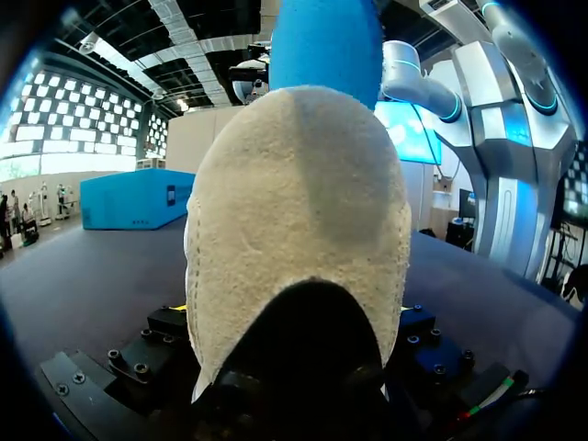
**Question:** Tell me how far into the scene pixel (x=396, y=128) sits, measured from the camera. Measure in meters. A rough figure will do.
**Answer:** approximately 1.54 m

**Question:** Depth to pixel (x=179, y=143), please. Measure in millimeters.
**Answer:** approximately 2144 mm

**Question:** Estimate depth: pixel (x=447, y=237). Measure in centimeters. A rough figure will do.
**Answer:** approximately 186 cm

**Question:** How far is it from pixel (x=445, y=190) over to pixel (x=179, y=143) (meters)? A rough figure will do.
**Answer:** approximately 3.96 m

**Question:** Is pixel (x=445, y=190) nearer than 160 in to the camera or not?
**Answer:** yep

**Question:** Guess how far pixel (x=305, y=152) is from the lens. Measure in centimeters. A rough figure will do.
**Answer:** approximately 6 cm

